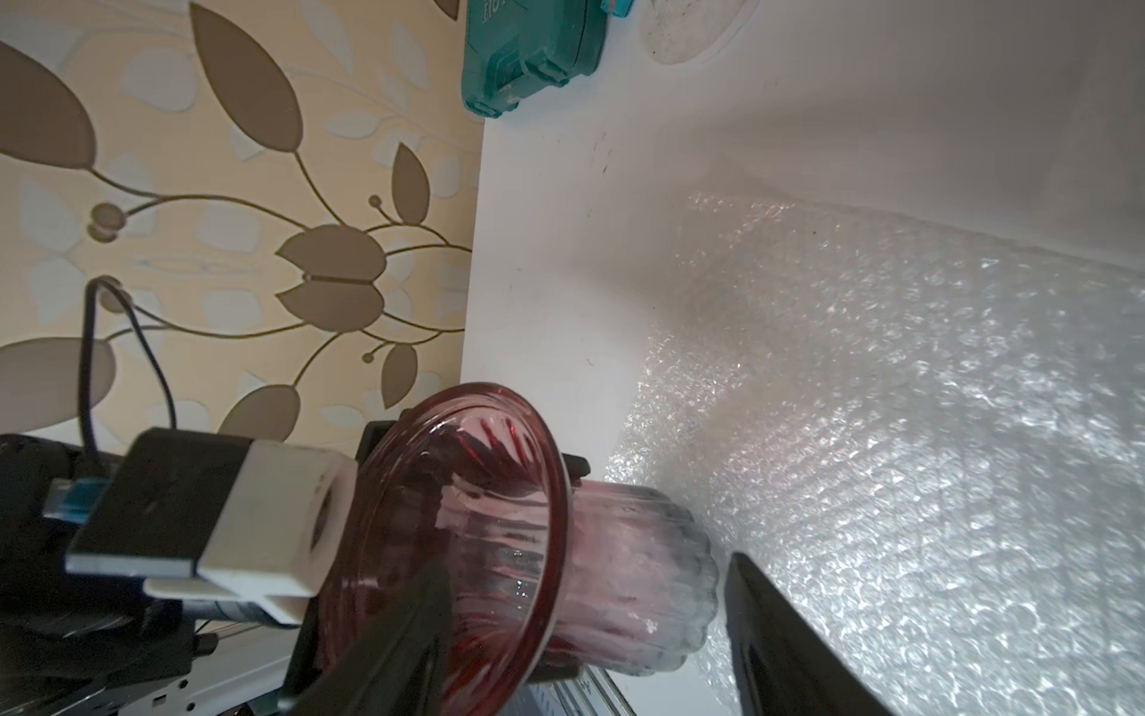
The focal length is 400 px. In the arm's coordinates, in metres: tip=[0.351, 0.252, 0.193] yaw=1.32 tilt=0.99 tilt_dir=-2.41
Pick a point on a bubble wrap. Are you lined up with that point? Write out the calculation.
Bubble wrap: pixel (888, 416)
Spot straight below the gripper: (856, 464)
Gap right in the picture: about 0.014 m
Gap up in the picture: about 0.025 m
Picture right, in the arm's axes = (cos(yaw), sin(yaw)) = (cos(1.32), sin(1.32)) = (0.248, 0.969)
Picture up, in the arm's axes = (-sin(yaw), cos(yaw)) = (-0.969, 0.248)
Move = gap right * picture right + gap up * picture up = 0.014 * (0.248, 0.969) + 0.025 * (-0.969, 0.248) = (-0.021, 0.020) m
Target = tip + move = (0.351, 0.252) + (-0.021, 0.020) = (0.330, 0.272) m
Length of the move = sqrt((-0.021)^2 + 0.020^2) = 0.029 m
Lined up (within 0.02 m)? 0.029 >= 0.02, so no
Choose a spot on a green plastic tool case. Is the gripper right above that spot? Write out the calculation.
Green plastic tool case: pixel (534, 43)
Spot straight below the gripper: (856, 464)
Gap right in the picture: about -0.240 m
Gap up in the picture: about 0.324 m
Picture right, in the arm's axes = (cos(yaw), sin(yaw)) = (cos(1.32), sin(1.32)) = (0.248, 0.969)
Picture up, in the arm's axes = (-sin(yaw), cos(yaw)) = (-0.969, 0.248)
Move = gap right * picture right + gap up * picture up = -0.240 * (0.248, 0.969) + 0.324 * (-0.969, 0.248) = (-0.373, -0.152) m
Target = tip + move = (0.351, 0.252) + (-0.373, -0.152) = (-0.022, 0.100) m
Length of the move = sqrt((-0.373)^2 + (-0.152)^2) = 0.403 m
Lined up (within 0.02 m)? 0.403 >= 0.02, so no
